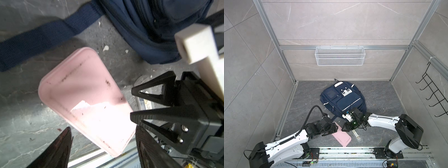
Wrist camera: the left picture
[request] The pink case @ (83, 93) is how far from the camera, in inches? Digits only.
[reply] 5.0
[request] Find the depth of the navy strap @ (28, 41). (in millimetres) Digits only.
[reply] 102
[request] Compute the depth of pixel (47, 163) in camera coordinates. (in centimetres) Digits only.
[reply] 5.4
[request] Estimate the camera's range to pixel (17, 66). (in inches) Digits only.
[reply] 4.0
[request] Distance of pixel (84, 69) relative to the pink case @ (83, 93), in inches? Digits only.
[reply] 1.2
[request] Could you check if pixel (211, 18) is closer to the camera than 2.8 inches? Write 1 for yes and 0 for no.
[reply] 0
